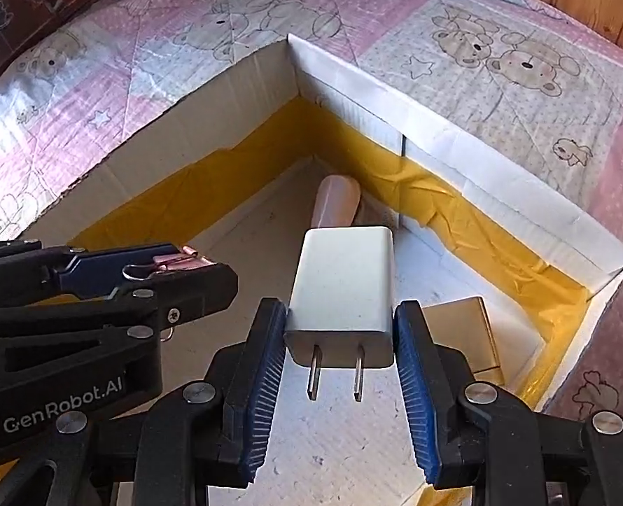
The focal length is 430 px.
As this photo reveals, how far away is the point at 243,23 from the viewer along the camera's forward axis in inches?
17.12

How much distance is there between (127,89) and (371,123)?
0.309 m

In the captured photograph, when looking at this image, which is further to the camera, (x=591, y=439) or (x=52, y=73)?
(x=52, y=73)

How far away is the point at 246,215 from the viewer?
1.001 ft

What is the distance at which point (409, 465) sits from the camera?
23.8cm

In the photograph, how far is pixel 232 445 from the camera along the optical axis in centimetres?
7.1

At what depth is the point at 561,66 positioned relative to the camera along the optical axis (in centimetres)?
35.6

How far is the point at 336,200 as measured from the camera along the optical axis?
26.8cm

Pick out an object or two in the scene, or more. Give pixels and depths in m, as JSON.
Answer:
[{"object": "pink bear-print quilt", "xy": [514, 61], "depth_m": 0.368}, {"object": "white plug adapter", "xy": [344, 285], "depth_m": 0.121}, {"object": "box", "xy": [479, 160], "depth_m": 0.185}]

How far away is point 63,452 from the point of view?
62 mm

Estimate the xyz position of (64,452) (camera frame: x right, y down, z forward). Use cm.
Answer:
(-4.4, 3.7, 6.2)

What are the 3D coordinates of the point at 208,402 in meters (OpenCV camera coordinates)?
(-0.020, 0.029, 0.078)

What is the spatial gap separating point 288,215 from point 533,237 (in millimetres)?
170

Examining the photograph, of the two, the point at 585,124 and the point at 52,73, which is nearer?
the point at 585,124

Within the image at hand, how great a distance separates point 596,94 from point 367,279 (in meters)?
0.373

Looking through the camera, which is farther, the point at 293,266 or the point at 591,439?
the point at 293,266

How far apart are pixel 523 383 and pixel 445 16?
1.281ft

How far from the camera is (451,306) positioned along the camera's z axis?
0.220 metres
